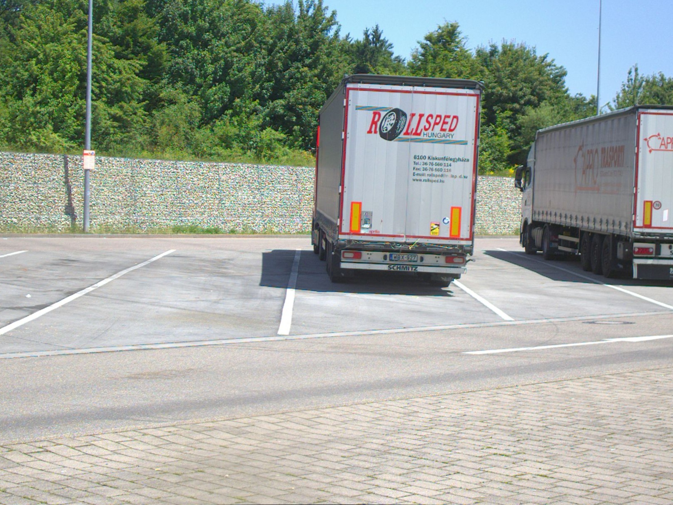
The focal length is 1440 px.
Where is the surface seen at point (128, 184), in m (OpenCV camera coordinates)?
(-7.19, -2.34, 49.72)

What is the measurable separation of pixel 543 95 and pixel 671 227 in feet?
129

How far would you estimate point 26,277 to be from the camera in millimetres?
26697

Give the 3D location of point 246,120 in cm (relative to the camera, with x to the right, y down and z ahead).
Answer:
(-357, -521, 5706)

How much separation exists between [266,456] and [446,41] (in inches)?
2495

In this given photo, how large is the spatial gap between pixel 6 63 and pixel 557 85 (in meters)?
30.2

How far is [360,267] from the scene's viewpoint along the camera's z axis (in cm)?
2907

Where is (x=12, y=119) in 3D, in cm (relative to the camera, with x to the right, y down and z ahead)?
(-1103, -451, 4893)

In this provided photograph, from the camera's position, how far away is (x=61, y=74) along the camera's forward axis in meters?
51.1

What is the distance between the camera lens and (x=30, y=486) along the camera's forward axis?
7406mm

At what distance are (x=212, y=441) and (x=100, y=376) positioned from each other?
5089 millimetres

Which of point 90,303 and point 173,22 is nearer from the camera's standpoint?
point 90,303

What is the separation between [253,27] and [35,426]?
51.5m

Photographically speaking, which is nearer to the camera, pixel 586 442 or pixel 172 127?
pixel 586 442

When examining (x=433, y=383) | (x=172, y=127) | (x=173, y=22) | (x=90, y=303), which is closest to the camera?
(x=433, y=383)

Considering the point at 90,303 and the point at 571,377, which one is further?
the point at 90,303

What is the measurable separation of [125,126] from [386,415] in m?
43.3

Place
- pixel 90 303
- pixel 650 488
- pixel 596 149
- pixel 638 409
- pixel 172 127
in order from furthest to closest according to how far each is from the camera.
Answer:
pixel 172 127, pixel 596 149, pixel 90 303, pixel 638 409, pixel 650 488

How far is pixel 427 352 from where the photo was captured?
16626 mm

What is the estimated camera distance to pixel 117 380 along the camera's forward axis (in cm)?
1324

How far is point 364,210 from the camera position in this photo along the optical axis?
86.9 ft

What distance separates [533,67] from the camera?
71.1m

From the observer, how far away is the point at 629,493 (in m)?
7.60
